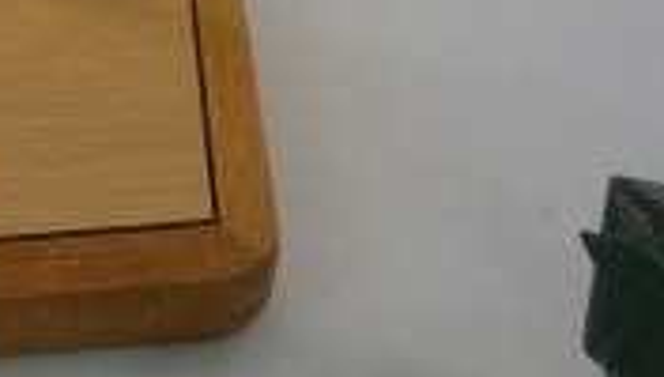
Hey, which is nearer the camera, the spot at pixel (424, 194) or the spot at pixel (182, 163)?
The spot at pixel (182, 163), by the look of it.
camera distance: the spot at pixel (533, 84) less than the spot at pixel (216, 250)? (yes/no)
No.
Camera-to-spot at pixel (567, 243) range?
It's 0.150 m away.
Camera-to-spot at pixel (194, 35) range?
Its depth is about 0.147 m.
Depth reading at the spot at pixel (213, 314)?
Close to 0.127 m.
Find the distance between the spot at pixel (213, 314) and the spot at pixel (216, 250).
About 0.011 m, straight-line.
